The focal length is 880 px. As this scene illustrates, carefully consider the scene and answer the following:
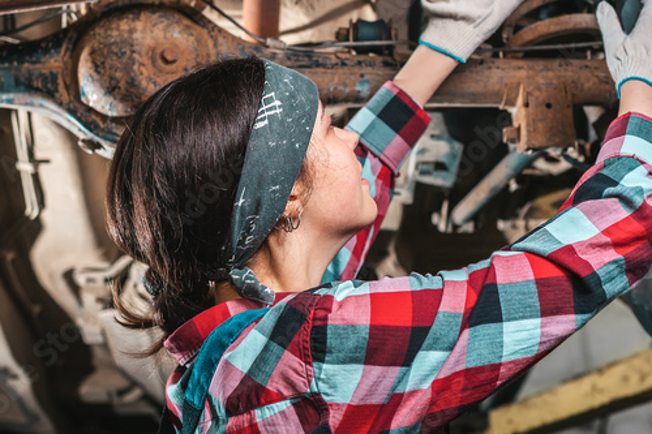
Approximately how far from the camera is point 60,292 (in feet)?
9.74

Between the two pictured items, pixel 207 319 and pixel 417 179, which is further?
pixel 417 179

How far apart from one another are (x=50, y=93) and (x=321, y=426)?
916mm

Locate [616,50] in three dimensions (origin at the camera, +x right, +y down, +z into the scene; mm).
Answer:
(450, -259, 1336)

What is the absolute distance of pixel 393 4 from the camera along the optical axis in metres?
2.26

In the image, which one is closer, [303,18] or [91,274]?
[303,18]

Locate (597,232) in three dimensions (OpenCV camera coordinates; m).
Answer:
(0.34, 0.02, 1.08)

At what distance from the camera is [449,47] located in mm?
1568

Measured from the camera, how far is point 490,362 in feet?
3.47

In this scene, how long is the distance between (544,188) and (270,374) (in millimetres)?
1393

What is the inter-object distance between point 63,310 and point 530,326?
2.33 m

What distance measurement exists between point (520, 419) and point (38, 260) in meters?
1.70

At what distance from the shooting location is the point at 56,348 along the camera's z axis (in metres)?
3.19

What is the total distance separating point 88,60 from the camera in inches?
64.5

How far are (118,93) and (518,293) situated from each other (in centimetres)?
89

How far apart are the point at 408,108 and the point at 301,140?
414mm

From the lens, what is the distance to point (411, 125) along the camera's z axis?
62.6 inches

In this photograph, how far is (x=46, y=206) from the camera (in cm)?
265

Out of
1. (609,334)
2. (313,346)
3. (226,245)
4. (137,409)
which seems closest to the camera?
(313,346)

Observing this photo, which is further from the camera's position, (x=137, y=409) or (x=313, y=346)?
(x=137, y=409)

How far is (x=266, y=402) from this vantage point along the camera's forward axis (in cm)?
106

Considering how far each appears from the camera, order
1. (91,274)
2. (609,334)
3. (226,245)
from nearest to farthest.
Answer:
1. (226,245)
2. (91,274)
3. (609,334)

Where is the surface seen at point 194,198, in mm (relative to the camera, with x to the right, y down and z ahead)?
(-178, -26, 1215)
